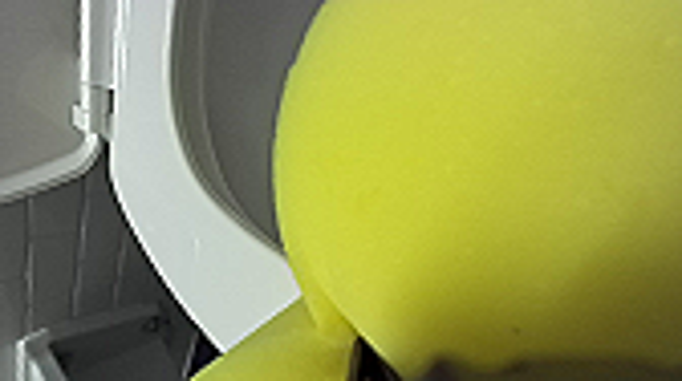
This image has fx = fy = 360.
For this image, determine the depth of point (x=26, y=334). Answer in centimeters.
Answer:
71.3
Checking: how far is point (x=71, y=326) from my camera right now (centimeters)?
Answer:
76.6
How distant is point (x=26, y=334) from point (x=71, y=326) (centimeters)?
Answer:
7.4
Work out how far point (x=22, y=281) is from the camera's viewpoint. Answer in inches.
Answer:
25.6
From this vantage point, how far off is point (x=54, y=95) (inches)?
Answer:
14.4
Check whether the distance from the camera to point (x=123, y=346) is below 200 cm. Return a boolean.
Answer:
true
